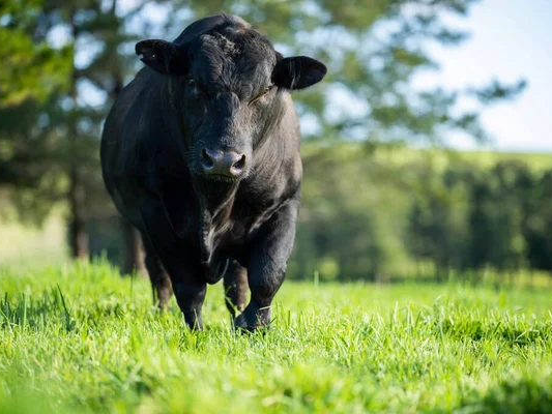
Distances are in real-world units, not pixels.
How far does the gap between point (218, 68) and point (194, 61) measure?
0.75ft

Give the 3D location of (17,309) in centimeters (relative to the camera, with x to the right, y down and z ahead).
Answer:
(-169, 67, 429)

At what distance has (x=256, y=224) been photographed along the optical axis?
4510 mm

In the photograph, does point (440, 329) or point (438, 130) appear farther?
point (438, 130)

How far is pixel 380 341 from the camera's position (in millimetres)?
3435

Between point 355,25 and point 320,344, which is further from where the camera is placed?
point 355,25

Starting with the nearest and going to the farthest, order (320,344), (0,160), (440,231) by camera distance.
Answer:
(320,344)
(0,160)
(440,231)

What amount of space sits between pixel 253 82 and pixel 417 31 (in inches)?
681

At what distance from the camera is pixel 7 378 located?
2760mm

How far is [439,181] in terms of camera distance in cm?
2203

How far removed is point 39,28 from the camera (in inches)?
686

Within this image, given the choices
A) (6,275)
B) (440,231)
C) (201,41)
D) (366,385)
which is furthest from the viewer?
(440,231)

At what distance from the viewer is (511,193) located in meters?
46.8

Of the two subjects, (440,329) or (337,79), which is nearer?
(440,329)

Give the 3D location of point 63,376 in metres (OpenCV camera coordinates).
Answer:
(-0.88, 0.70, 2.73)

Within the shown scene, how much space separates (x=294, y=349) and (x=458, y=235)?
156 feet

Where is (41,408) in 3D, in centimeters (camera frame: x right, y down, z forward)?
(-79, 68, 221)

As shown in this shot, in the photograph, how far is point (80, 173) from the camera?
1773 cm

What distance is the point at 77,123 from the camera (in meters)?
16.4

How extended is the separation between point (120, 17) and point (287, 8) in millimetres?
4287

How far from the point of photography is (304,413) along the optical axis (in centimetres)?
219

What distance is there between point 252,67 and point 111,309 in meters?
2.04

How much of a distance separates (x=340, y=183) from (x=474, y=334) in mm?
18458
